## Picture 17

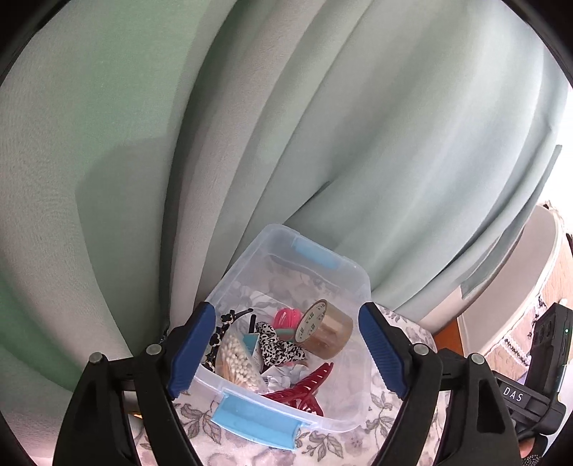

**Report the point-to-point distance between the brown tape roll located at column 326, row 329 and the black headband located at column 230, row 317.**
Looks like 13.5 cm.

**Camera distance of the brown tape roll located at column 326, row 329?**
The brown tape roll located at column 326, row 329 sits about 29.0 cm away.

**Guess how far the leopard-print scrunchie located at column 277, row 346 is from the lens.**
It's about 30.8 cm away.

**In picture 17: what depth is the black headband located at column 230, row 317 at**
Roughly 25.7 cm from the viewpoint.

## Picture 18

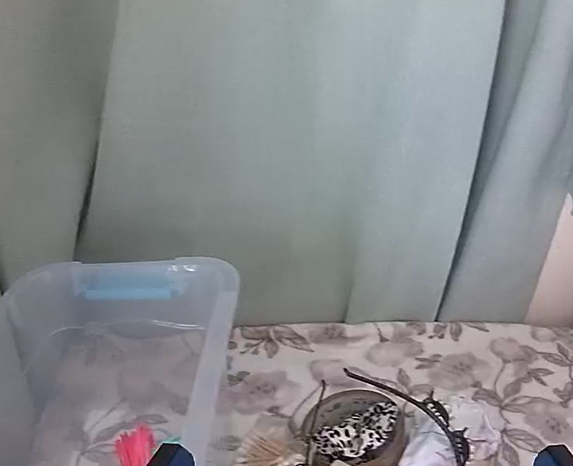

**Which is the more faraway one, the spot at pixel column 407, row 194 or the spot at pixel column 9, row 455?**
the spot at pixel column 407, row 194

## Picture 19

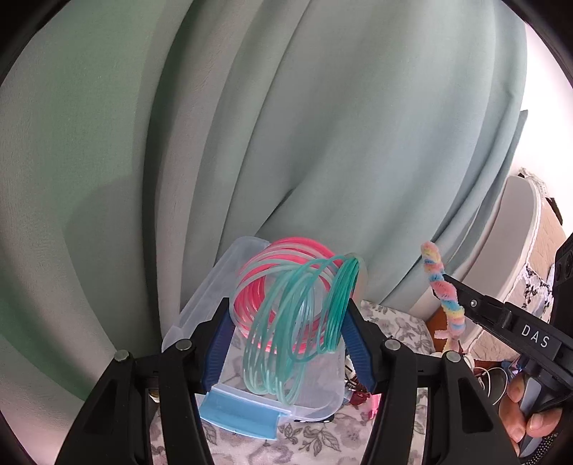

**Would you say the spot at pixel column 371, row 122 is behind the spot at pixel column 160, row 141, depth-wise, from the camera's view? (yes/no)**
yes

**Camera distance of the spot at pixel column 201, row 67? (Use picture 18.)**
Somewhere near 35.5 cm.

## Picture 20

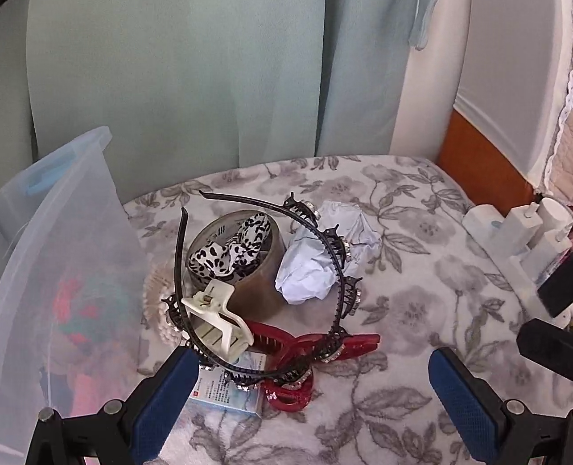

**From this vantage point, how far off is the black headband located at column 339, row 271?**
Roughly 16.8 cm.

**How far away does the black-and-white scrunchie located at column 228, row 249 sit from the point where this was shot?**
I'd estimate 18.8 cm.

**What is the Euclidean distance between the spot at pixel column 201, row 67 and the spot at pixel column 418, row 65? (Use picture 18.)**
Looks like 17.5 cm.

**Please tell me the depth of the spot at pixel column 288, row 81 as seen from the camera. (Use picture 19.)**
Roughly 29.0 cm from the viewpoint.

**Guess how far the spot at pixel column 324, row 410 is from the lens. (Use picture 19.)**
The depth is 17.8 cm.

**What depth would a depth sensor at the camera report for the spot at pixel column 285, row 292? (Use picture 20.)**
Estimated at 19.5 cm.

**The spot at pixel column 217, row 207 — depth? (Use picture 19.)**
Roughly 34.6 cm from the viewpoint.

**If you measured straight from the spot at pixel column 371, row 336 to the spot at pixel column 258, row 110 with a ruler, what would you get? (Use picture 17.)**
About 21.2 cm.

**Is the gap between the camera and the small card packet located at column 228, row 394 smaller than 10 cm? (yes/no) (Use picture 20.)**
no

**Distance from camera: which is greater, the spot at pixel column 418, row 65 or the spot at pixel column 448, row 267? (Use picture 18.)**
The spot at pixel column 448, row 267 is further away.

